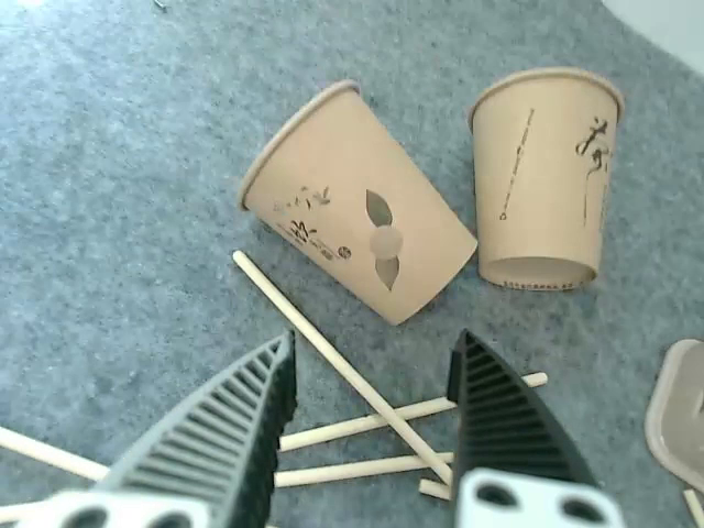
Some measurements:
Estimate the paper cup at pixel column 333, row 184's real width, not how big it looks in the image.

about 55 millimetres

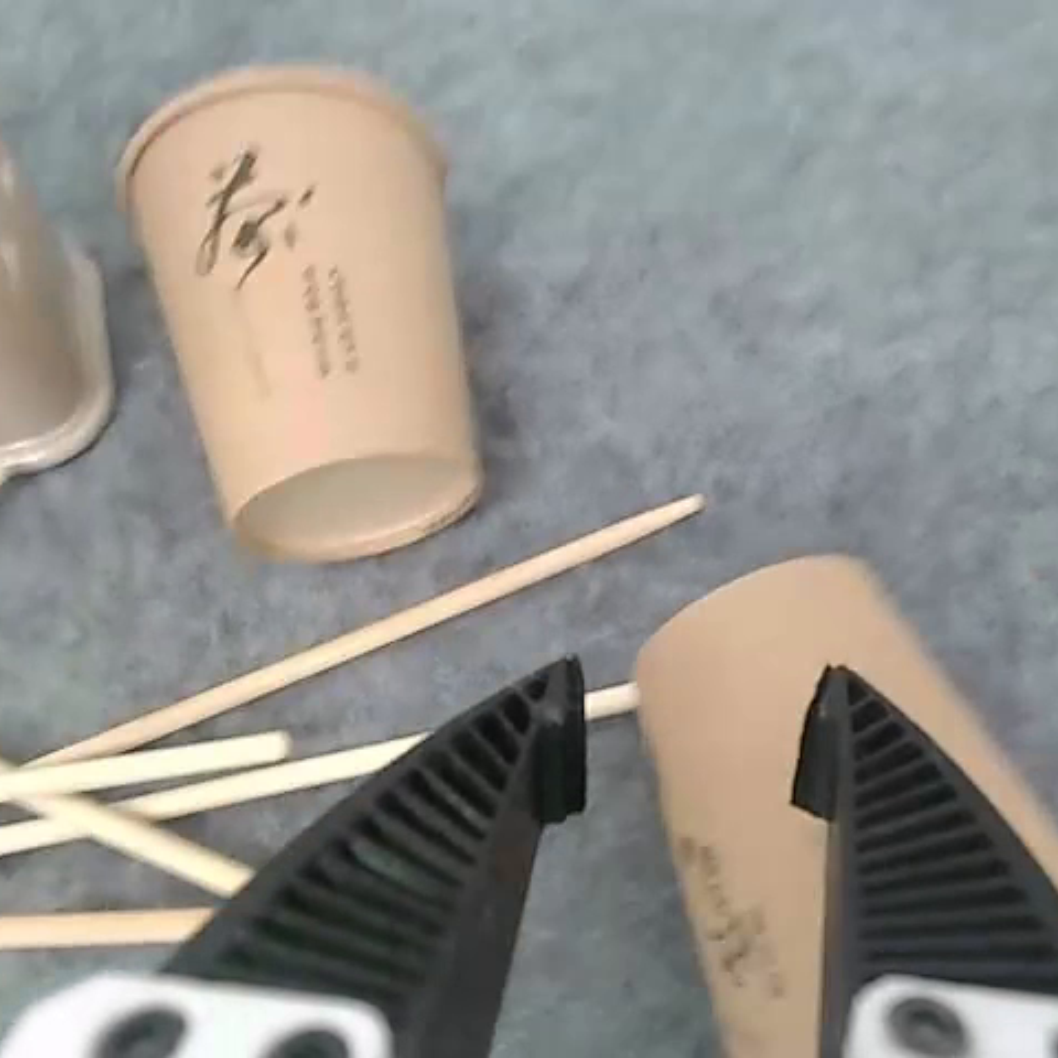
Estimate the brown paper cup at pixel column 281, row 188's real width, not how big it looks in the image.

about 58 millimetres

